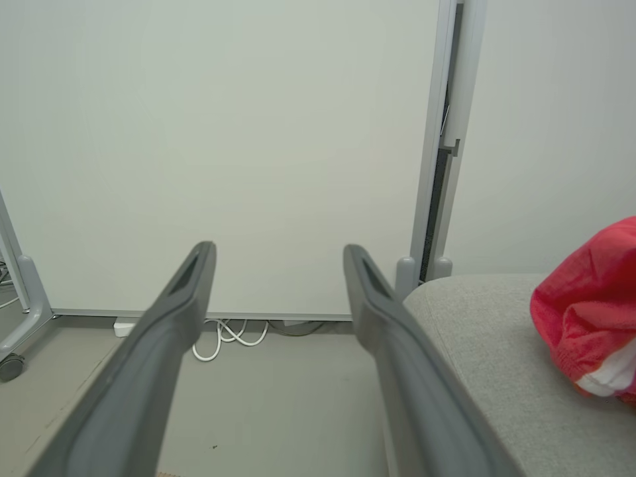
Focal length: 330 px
What's the distance from my viewpoint to the point at (547, 163)?
a: 294.3cm b: 67.9cm c: 141.4cm d: 612.4cm
b
Need depth of the point at (124, 191) from the camera.
a: 68.6cm b: 37.0cm c: 127.3cm d: 19.9cm
a
camera to the grey seat at (483, 345) distance pls
a: 115.9cm b: 64.1cm c: 35.4cm d: 19.6cm
c
